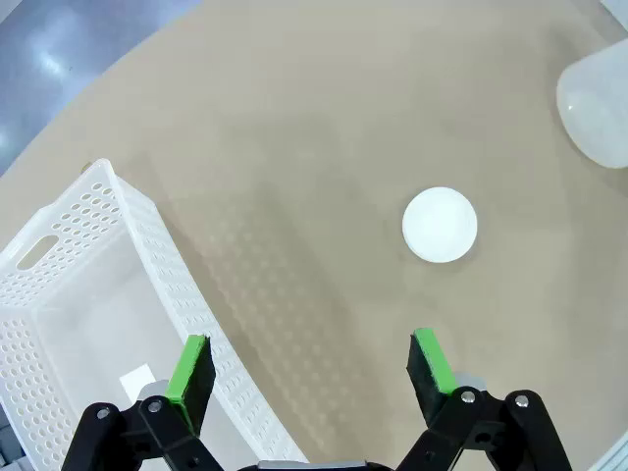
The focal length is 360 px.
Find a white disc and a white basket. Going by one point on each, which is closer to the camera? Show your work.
White disc: pixel (439, 225), depth ≈ 24.0 cm
White basket: pixel (90, 314), depth ≈ 26.5 cm
Compare the depths: 24.0 < 26.5
Closer: white disc
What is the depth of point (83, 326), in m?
0.265
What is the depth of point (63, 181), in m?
0.286
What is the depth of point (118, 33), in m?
1.442
